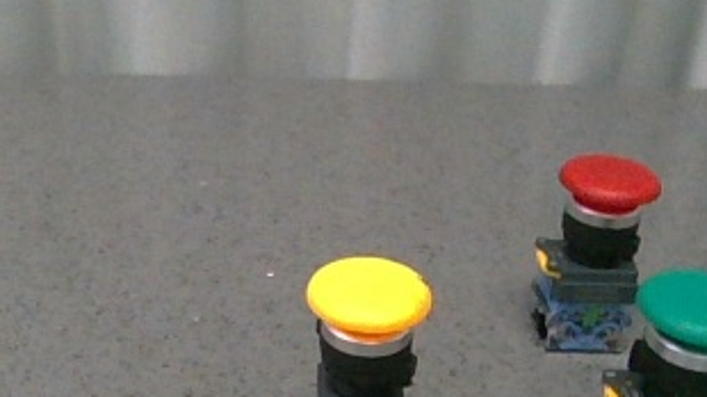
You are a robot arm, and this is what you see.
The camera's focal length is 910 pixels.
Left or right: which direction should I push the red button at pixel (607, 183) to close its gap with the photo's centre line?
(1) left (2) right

1

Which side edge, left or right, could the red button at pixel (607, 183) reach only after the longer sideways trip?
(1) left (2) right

1

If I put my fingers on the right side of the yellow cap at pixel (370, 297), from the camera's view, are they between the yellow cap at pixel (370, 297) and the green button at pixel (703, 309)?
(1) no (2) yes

2

